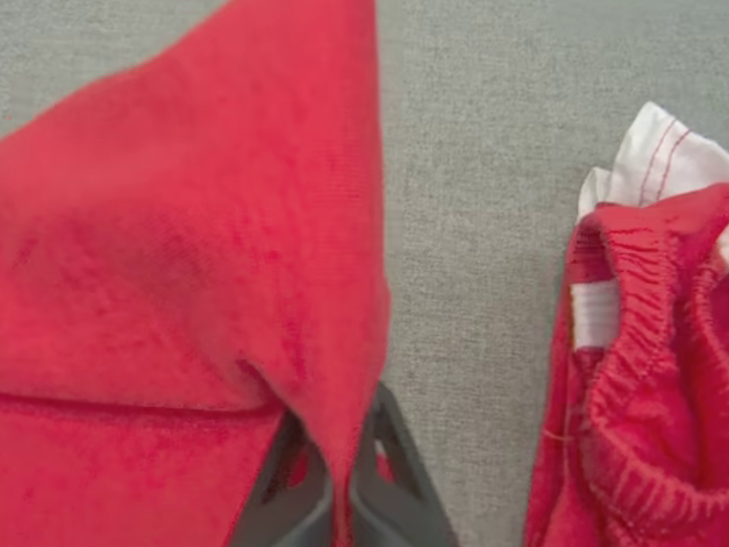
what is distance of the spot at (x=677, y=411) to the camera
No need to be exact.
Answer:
It's roughly 0.17 meters from the lens.
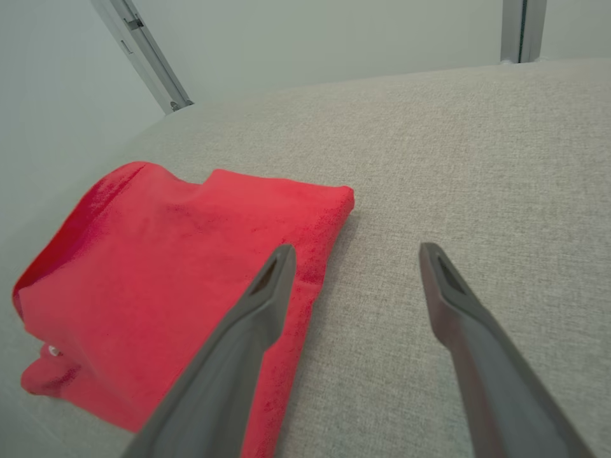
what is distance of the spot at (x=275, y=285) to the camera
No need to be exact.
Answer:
It's roughly 0.09 meters from the lens.
